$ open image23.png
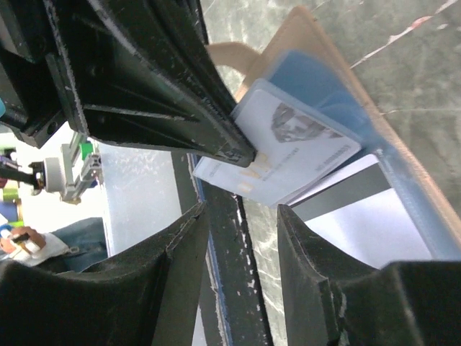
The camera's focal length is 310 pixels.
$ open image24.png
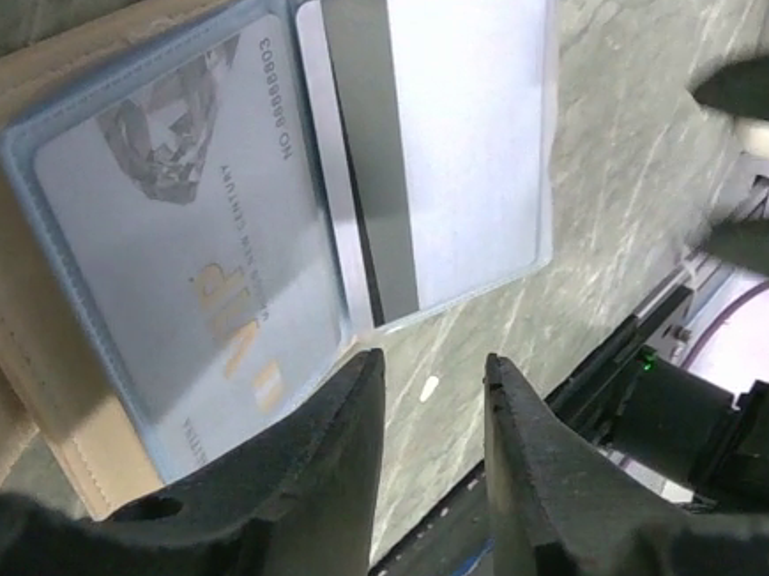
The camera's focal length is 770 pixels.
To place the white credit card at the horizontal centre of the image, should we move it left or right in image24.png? Right
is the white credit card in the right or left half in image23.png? Right
